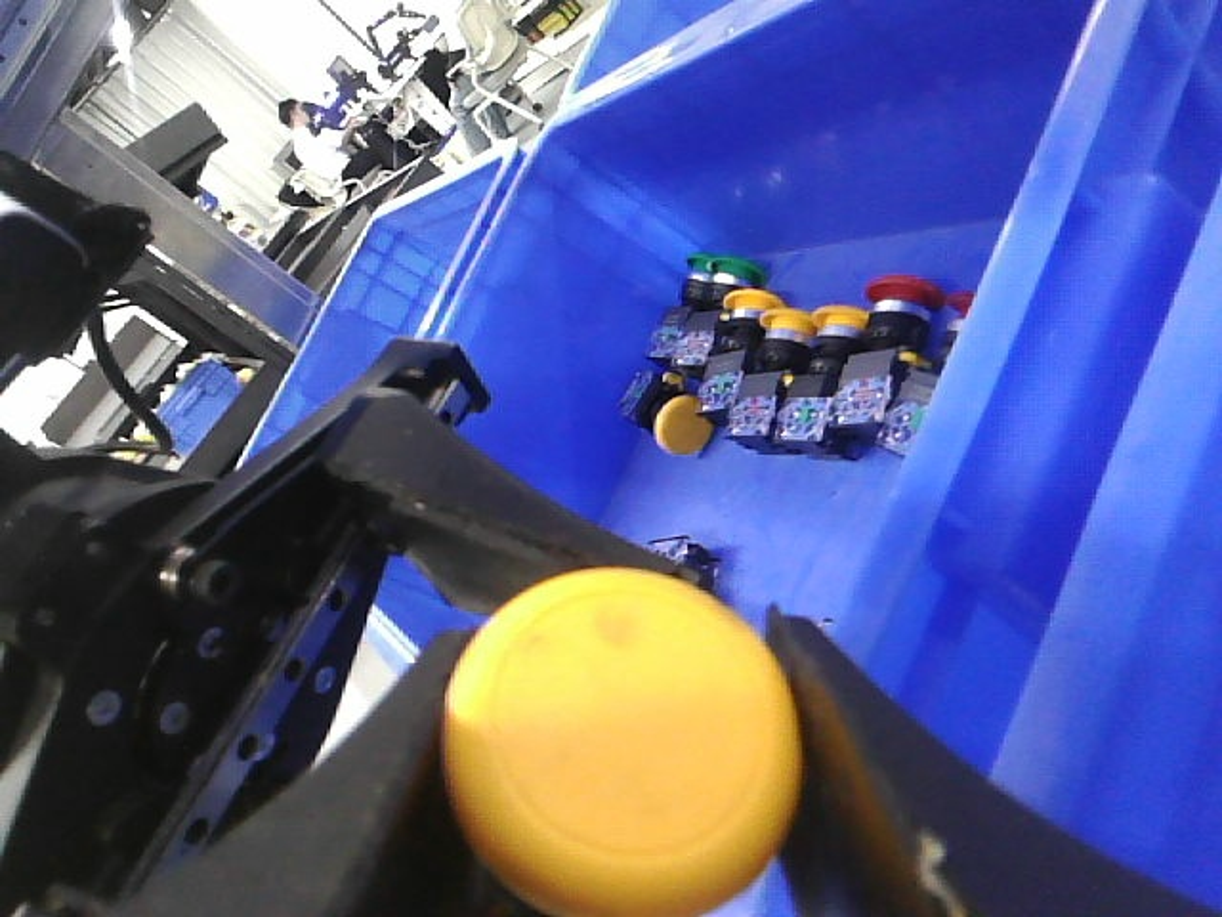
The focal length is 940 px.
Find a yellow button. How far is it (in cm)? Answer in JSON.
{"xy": [625, 753], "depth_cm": 9.1}
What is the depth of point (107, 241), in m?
0.168
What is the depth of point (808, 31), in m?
0.398
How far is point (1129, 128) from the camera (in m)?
0.225
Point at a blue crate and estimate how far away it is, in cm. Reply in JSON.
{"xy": [982, 619], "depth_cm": 21.8}
